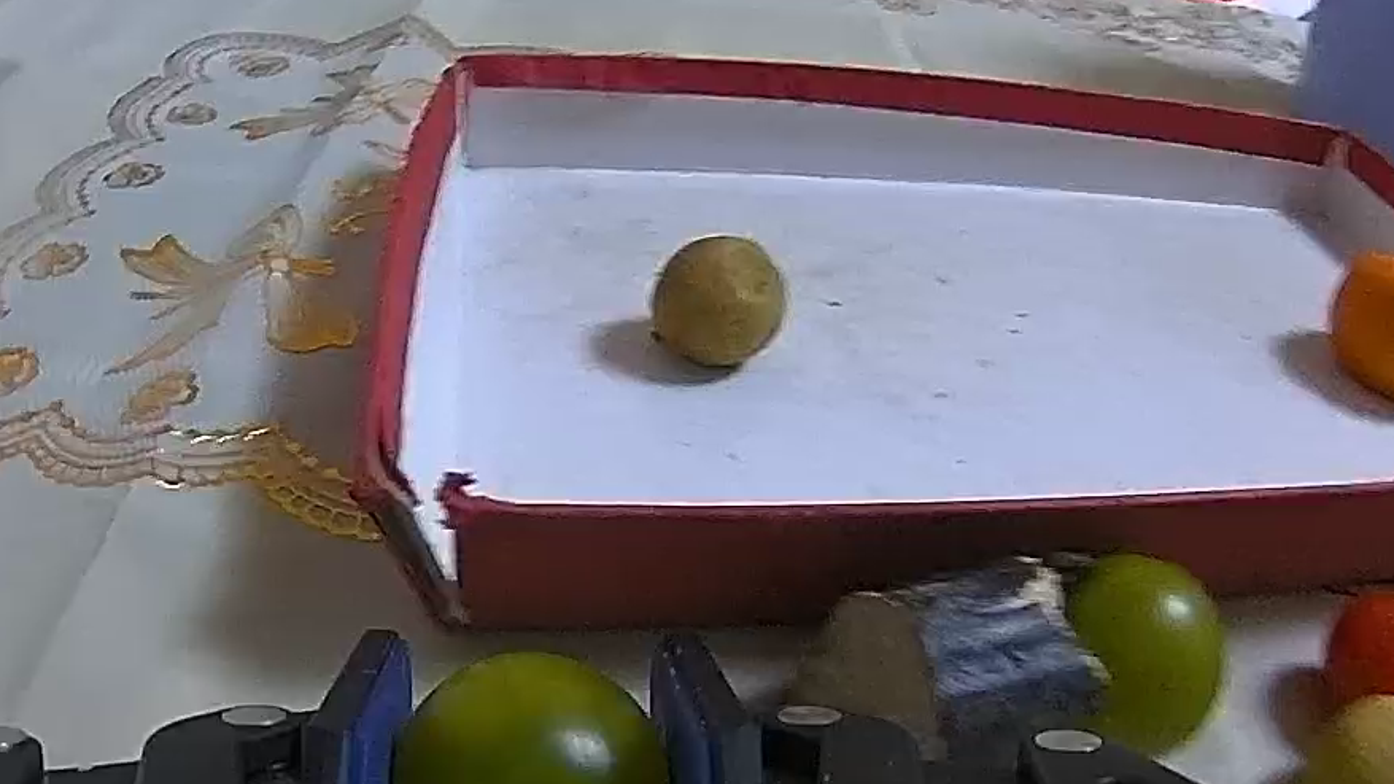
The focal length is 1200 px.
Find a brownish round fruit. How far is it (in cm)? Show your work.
Pixel: (720, 296)
Edge pixels: (650, 302), (784, 302)
Span in the image = 784 - 650 = 134 px
Actual span ≈ 2.9 cm
Depth = focal length * actual span / span in the image = 1200 * 2.9 / 134 = 26.0 cm
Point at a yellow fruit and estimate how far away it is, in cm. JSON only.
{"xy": [1375, 776], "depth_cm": 14.8}
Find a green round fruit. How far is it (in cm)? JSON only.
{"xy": [526, 776], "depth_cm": 12.4}
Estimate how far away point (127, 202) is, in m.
0.328
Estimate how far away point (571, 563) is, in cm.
18.3
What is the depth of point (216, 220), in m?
0.321
